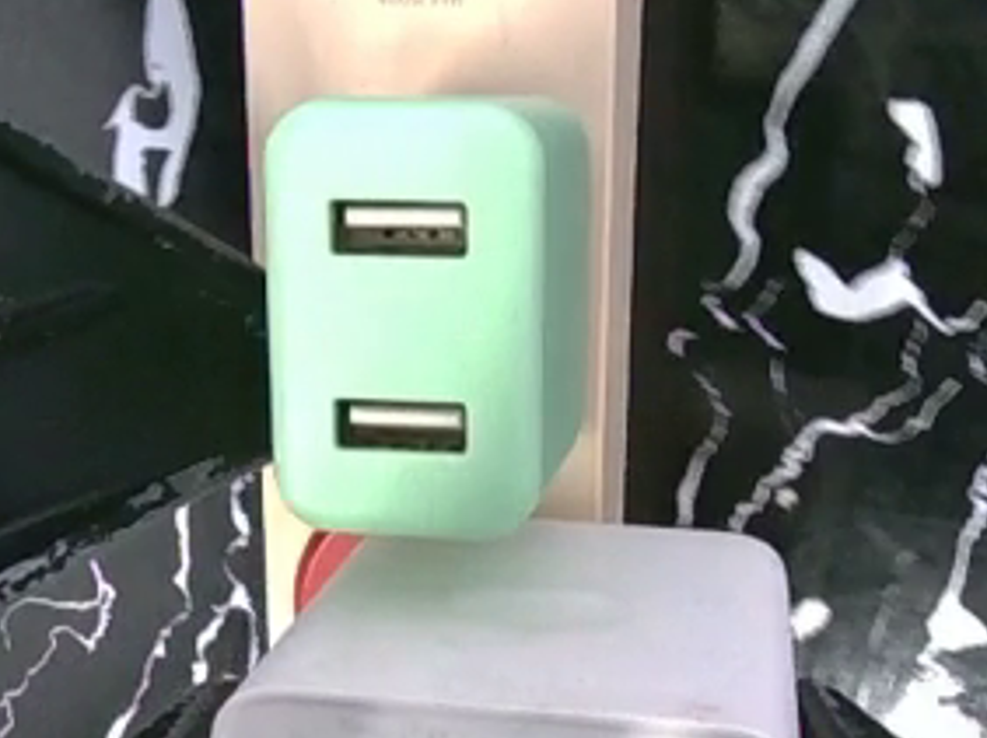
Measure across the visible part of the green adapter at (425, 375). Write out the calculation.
Physical size ≈ 4.0 cm
Opposite edges: (425, 99), (425, 536)
Apparent size = 536 - 99 = 437 px
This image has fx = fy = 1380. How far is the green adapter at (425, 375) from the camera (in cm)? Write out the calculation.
Depth = focal length · physical size / apparent size = 1380 · 4.0 / 437 = 12.6 cm
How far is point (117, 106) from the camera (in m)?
0.209
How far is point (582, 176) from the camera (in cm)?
14.6
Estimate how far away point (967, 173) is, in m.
0.179
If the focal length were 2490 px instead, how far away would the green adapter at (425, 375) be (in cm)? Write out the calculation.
Depth = focal length · physical size / apparent size = 2490 · 4.0 / 437 = 22.8 cm
